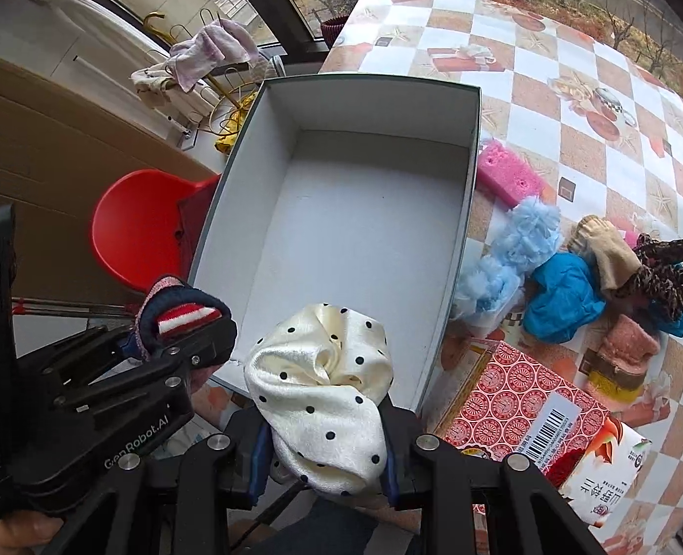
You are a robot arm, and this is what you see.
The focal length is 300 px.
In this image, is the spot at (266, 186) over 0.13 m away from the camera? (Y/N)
Y

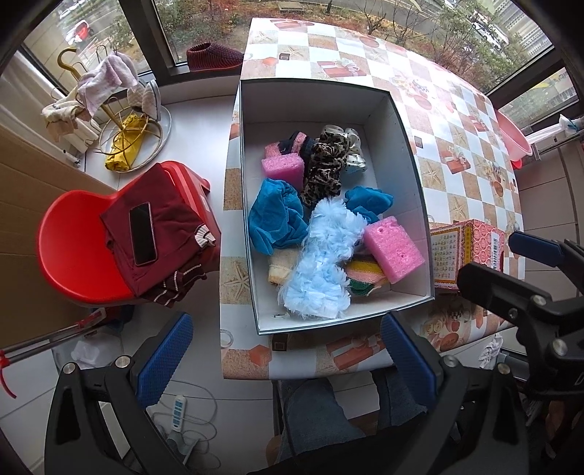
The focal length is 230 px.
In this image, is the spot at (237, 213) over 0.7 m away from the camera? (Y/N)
N

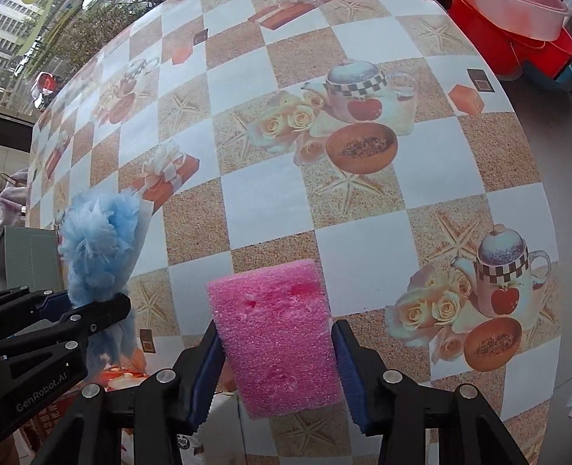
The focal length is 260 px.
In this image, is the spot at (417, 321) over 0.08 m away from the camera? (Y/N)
Y

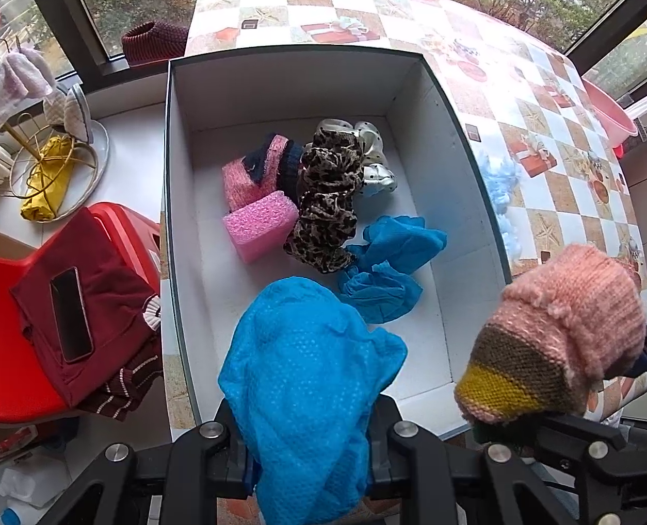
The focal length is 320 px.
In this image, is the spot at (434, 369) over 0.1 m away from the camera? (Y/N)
Y

